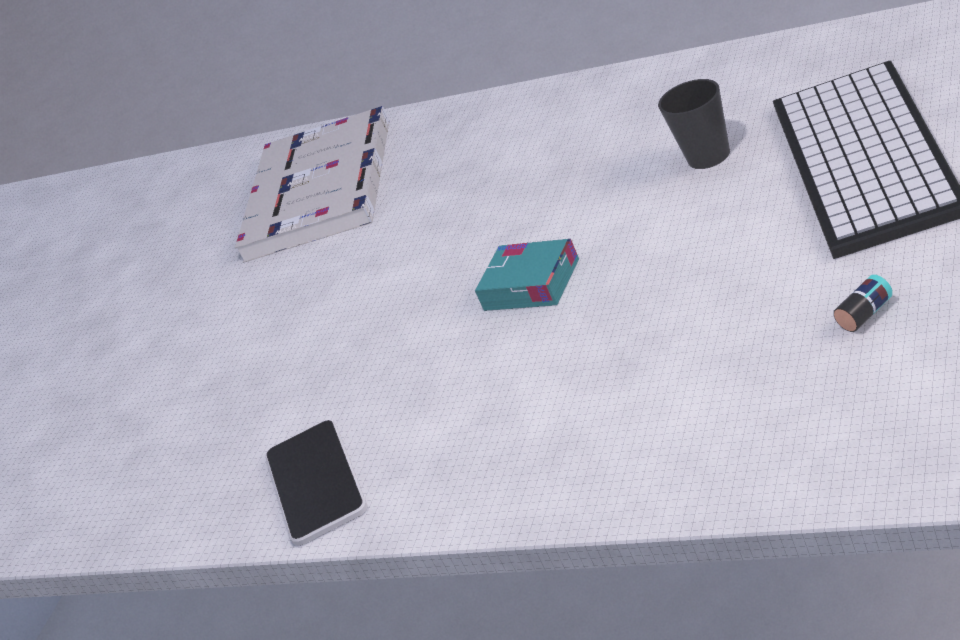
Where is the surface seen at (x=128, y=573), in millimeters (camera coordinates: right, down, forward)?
(-330, 238, 1490)

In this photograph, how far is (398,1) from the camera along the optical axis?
419.2 cm

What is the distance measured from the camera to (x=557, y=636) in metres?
2.177

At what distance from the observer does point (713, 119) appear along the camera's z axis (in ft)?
5.368

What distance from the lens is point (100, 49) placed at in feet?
15.610

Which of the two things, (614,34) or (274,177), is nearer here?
(274,177)

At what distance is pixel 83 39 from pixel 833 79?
3.624 metres

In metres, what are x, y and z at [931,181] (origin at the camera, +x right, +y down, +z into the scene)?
(0.420, -0.129, 1.477)

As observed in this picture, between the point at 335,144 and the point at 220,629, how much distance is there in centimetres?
86.2

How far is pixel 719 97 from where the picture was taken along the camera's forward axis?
1636mm

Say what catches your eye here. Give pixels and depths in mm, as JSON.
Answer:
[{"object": "battery", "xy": [863, 303], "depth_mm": 1366}, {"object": "phone", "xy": [315, 482], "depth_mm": 1476}]

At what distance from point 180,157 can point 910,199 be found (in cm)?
109.3

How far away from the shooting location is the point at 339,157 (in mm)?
1959

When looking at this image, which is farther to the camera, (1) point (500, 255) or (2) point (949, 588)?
(2) point (949, 588)

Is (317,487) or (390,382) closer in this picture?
(317,487)

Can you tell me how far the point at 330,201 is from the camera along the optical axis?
1876 millimetres

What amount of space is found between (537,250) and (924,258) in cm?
39.1

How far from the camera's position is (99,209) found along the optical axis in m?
2.158
